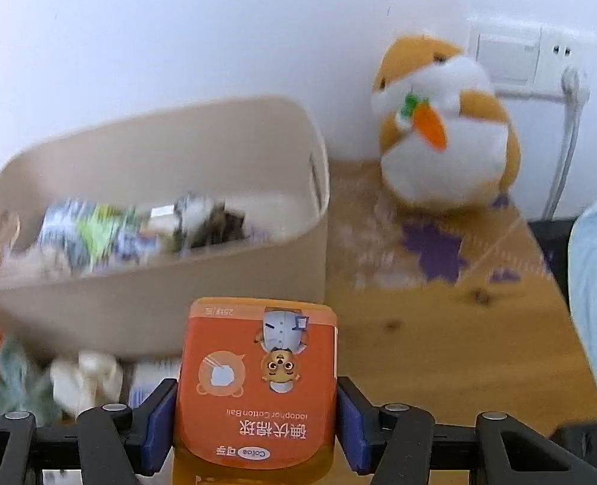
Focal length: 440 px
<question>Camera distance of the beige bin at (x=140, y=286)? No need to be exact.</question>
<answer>258 mm</answer>
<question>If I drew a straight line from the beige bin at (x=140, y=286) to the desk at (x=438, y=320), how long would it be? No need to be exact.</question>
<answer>231 mm</answer>
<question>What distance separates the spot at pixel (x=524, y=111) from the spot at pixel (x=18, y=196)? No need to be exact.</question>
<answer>569 mm</answer>
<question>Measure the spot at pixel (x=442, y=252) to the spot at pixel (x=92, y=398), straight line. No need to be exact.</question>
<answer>322 mm</answer>
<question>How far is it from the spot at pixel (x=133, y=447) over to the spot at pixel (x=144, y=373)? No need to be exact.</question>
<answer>243 mm</answer>
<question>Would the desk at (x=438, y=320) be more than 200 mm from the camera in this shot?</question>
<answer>yes</answer>
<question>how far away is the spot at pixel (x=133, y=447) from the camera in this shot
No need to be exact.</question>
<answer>86 mm</answer>
